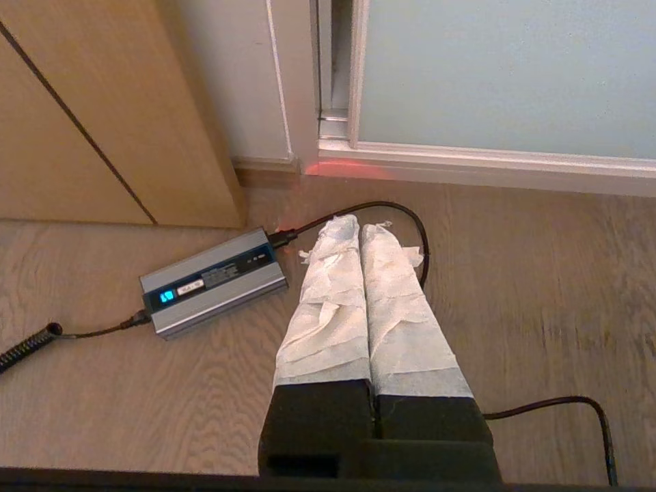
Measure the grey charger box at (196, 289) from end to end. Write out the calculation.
Real size: about 22.6 cm
Endpoints: (147, 310), (275, 257)
Size in pixels = sqrt((275 - 147)^2 + (310 - 257)^2) = 139 px
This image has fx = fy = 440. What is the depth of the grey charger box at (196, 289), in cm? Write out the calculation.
Depth = focal length * real size / size in pixels = 440 * 22.6 / 139 = 71.5 cm
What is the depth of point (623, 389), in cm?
69.0
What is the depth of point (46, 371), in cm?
74.1
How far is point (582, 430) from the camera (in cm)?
66.8
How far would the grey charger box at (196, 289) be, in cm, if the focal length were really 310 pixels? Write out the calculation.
Depth = focal length * real size / size in pixels = 310 * 22.6 / 139 = 50.4 cm
